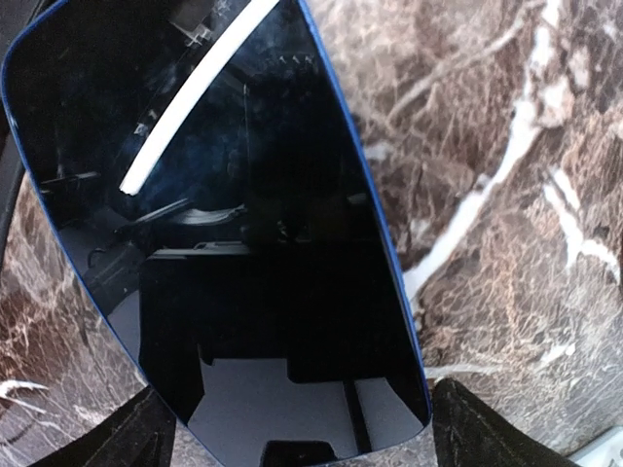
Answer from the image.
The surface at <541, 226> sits 2.9 inches from the camera.
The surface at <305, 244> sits 2.8 inches from the camera.
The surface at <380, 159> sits 2.7 inches from the camera.
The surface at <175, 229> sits 2.7 inches from the camera.
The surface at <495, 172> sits 2.7 inches from the camera.
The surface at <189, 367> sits 3.2 inches from the camera.
